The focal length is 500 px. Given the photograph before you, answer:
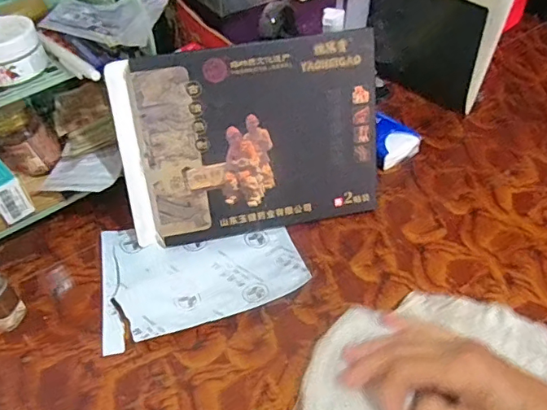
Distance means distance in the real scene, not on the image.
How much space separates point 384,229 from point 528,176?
16.6 centimetres

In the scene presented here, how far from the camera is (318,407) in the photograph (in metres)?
0.343

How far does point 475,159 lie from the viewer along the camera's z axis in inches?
21.22

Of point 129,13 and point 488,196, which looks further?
point 488,196

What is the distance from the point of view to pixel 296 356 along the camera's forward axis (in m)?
0.382

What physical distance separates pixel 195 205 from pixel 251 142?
2.93 inches

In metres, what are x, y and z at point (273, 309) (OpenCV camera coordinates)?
(-0.001, 0.087, 0.411)

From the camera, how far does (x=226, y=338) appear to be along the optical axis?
39.4 cm

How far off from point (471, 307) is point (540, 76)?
389mm

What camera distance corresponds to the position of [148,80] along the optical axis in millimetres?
394

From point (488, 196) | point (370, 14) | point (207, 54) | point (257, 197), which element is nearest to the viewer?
point (207, 54)

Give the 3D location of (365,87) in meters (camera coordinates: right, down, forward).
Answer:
(0.078, -0.101, 0.434)

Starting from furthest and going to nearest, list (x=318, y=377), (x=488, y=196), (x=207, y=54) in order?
(x=488, y=196) > (x=207, y=54) > (x=318, y=377)

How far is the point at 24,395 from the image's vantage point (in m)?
0.363

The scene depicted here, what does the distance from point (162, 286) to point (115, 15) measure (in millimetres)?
234

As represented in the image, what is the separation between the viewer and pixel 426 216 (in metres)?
0.479

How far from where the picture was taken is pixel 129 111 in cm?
40.5

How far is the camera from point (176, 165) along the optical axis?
42.4 centimetres

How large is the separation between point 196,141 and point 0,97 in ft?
0.522

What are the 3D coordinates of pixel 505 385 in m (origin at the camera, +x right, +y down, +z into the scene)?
(0.141, 0.110, 0.307)

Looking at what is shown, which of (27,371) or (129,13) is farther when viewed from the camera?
(129,13)

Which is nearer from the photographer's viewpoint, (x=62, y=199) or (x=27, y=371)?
(x=27, y=371)
